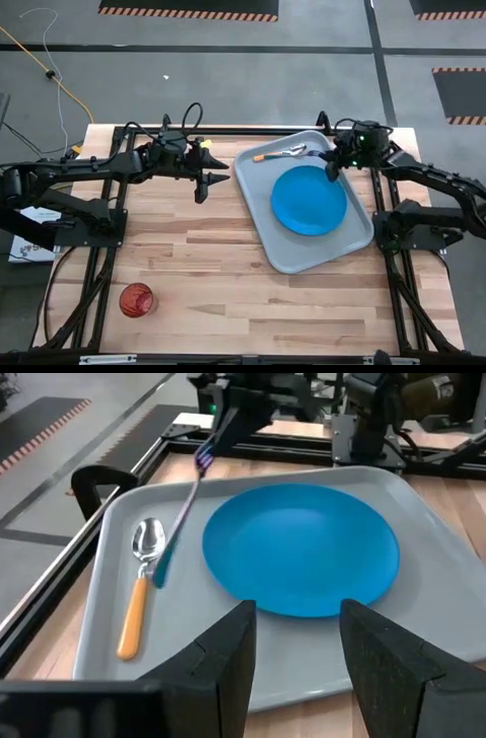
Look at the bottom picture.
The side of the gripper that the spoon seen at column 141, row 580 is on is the left.
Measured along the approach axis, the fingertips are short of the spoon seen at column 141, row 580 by 251 mm.
